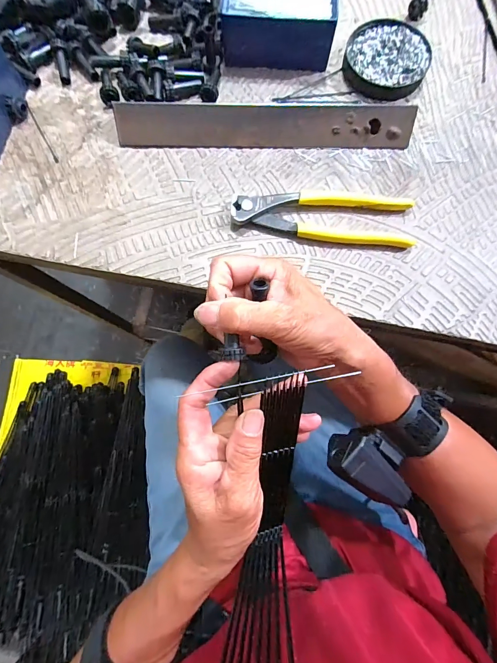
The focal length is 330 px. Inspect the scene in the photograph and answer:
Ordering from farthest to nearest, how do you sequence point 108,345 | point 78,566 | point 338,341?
point 108,345
point 78,566
point 338,341

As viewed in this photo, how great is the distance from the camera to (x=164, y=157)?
1.080ft

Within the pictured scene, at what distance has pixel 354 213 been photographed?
12.33 inches

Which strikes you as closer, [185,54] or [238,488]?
[238,488]

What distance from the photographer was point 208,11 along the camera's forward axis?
1.154ft

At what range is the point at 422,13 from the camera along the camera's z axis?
358 millimetres

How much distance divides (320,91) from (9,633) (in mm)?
1293

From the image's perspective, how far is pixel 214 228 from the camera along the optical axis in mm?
312

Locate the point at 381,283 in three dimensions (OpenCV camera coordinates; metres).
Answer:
(0.121, -0.043, 0.299)

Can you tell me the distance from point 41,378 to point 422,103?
1.17m

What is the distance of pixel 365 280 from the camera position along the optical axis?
0.30 meters

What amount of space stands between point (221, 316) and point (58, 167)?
0.864 feet

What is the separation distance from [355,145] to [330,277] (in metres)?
0.14

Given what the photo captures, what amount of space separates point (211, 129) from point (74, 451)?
88.8cm

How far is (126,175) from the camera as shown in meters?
0.33

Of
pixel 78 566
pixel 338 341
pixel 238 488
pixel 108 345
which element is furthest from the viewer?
pixel 108 345

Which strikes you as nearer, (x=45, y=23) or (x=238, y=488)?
(x=238, y=488)

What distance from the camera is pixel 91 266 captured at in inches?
11.95

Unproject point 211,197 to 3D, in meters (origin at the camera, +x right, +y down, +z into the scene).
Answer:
(-0.035, -0.129, 0.319)

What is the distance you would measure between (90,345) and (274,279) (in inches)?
40.42

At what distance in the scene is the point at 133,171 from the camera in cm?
32.6

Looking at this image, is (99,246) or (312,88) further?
(312,88)

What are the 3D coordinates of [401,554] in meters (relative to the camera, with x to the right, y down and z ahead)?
(0.172, 0.250, 0.371)
